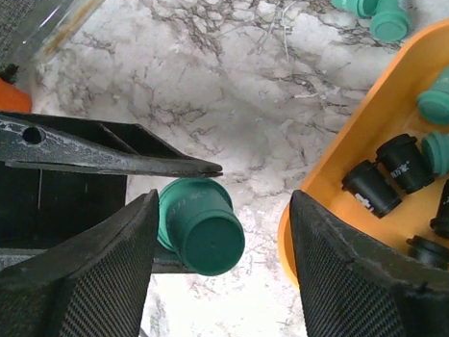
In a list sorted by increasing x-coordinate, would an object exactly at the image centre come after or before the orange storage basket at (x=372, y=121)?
Before.
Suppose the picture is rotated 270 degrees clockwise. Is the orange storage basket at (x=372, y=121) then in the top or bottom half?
Top.
